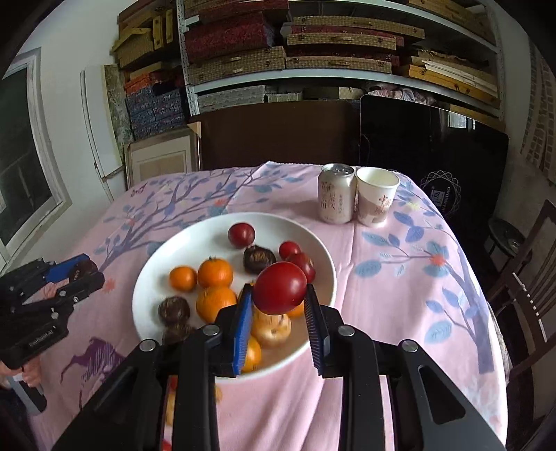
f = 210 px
Q1. Need depth of the paper cup at column 376, row 195 from the camera.
A1. About 11.7 in.

Q2. Report the point-to-point distance between the paper cup at column 376, row 195 and the spot at pixel column 333, row 167.
A2. Roughly 3.5 in in a straight line.

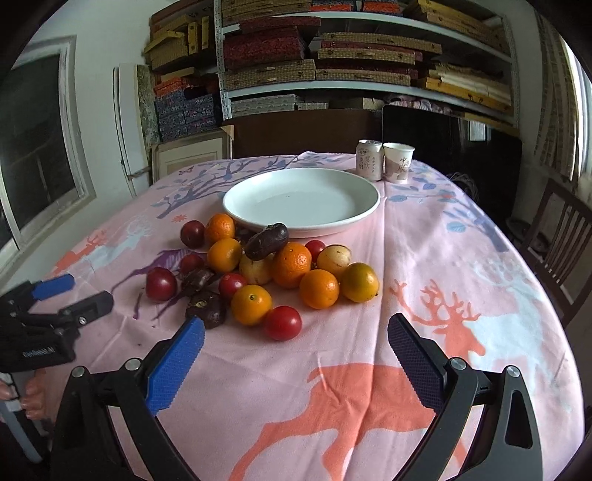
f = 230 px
Q3. Need depth of the drink can at column 369, row 159 from the camera.
A3. About 18.0 in.

Q4. Report the point-to-point distance between the paper cup at column 398, row 163 and the plate at column 302, row 202.
A4. Roughly 9.6 in in a straight line.

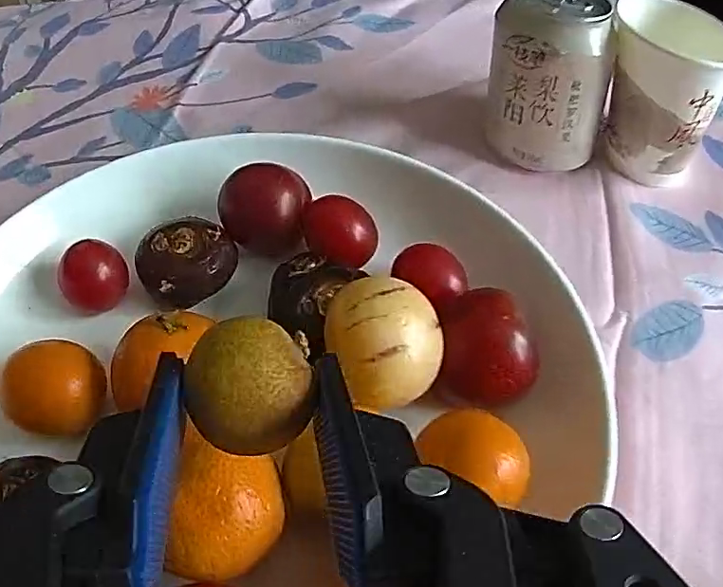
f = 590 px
Q5. Need depth of the white plate at column 578, row 336 from the camera.
A5. About 7.8 in.

Q6. Report the point-to-point distance between the spot at pixel column 621, row 192 and the brownish-green fruit at column 249, row 384.
A6. Roughly 9.8 in in a straight line.

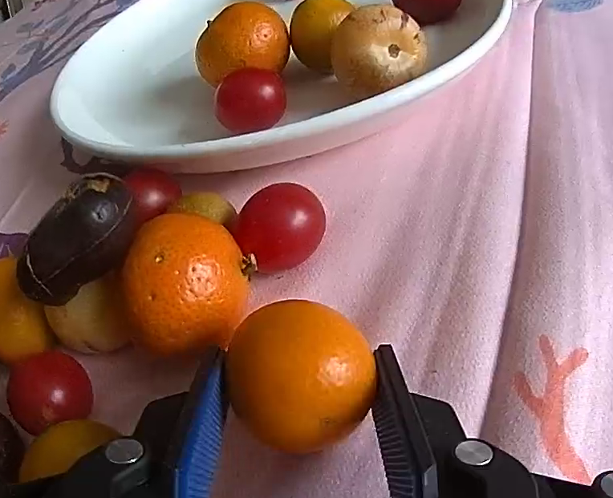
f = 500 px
Q7. Need depth of the plate at column 138, row 106 from the camera.
A7. About 10.3 in.

Q8. Report the point-to-point distance between the spot at pixel column 94, row 398 and the plate at column 138, row 106.
A8. Roughly 6.8 in in a straight line.

